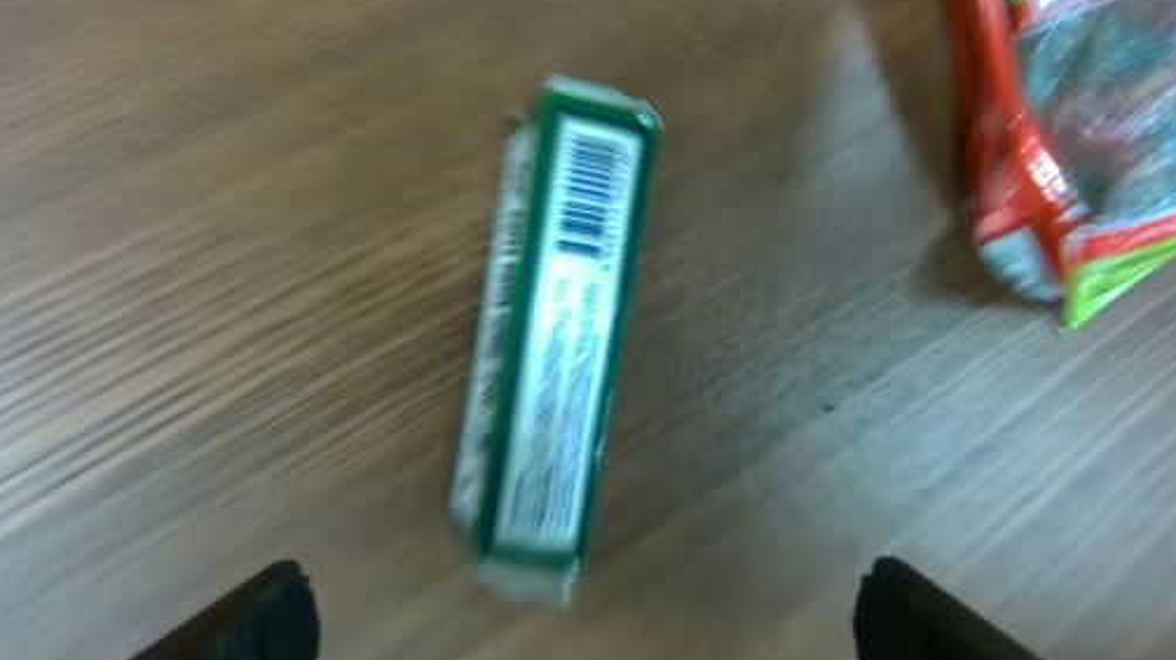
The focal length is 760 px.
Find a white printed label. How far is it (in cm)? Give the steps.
Position in the image: (598, 150)
Edges: (536, 548), (601, 124)
Span in the image = sqrt((601 - 536)^2 + (548 - 124)^2) = 429 px
Physical span ≈ 8.6 cm
Depth = focal length * physical span / span in the image = 760 * 8.6 / 429 = 15.2 cm
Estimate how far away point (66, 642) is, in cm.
15.2
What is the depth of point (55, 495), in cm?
15.0
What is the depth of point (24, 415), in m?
0.147
